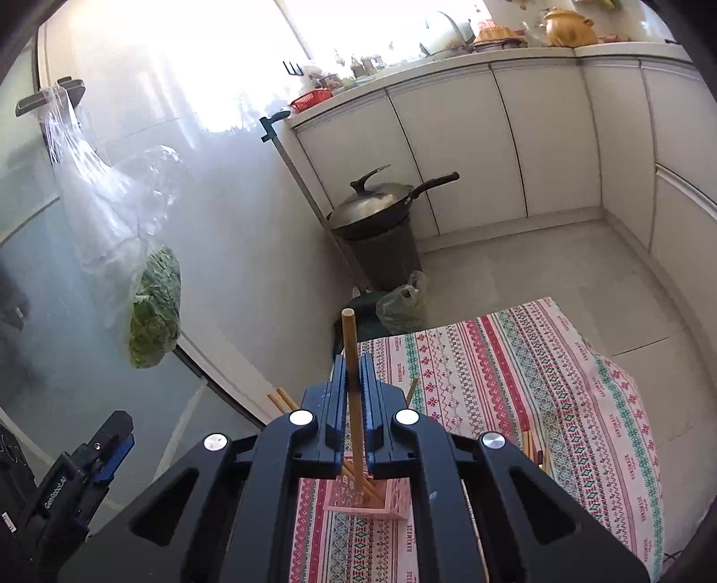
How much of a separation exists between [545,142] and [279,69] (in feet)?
3.864

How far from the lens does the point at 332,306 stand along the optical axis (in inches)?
40.40

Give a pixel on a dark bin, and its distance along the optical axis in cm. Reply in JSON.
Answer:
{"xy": [385, 255], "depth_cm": 94.0}

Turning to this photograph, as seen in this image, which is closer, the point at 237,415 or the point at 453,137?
the point at 237,415

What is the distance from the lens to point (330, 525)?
0.297 metres

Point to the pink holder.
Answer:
(381, 504)

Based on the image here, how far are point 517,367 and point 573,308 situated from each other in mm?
525

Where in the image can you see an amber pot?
(569,27)

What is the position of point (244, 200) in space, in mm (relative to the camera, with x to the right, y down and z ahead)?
(-297, -260, 677)

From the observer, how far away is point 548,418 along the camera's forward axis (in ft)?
0.935

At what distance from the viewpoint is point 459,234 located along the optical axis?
3.644 feet

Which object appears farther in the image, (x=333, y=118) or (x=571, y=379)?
(x=333, y=118)

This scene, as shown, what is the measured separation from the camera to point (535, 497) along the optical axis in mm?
46

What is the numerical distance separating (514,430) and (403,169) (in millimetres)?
954

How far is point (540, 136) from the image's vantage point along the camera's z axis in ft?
2.393

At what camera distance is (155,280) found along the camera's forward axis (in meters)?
0.245

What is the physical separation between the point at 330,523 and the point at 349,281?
0.975m

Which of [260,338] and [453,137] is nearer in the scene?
[260,338]

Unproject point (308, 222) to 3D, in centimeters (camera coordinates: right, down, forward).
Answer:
(-16.4, -26.6, 96.2)

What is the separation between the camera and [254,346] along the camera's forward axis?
63.0 cm
